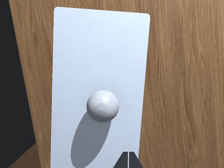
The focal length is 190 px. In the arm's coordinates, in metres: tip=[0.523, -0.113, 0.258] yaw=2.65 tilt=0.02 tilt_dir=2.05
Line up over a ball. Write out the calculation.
Ball: at (102, 106)
Where the gripper would land: (127, 99)
Offset right in the picture ≈ -0.048 m
Offset up in the picture ≈ 0.000 m
Picture right, in the arm's axes = (cos(yaw), sin(yaw)) = (cos(2.65), sin(2.65)) = (-0.882, 0.472)
Picture up, in the arm's axes = (-sin(yaw), cos(yaw)) = (-0.472, -0.882)
Move = offset right × picture right + offset up × picture up = -0.048 × (-0.882, 0.472) + 0.000 × (-0.472, -0.882) = (0.042, -0.023) m
Goal = tip + move = (0.523, -0.113) + (0.042, -0.023) = (0.565, -0.136) m
Distance to move = √(0.042² + (-0.023)²) = 0.048 m
Lined up to begin with (within 0.02 m)? 0.048 ≥ 0.02, so no
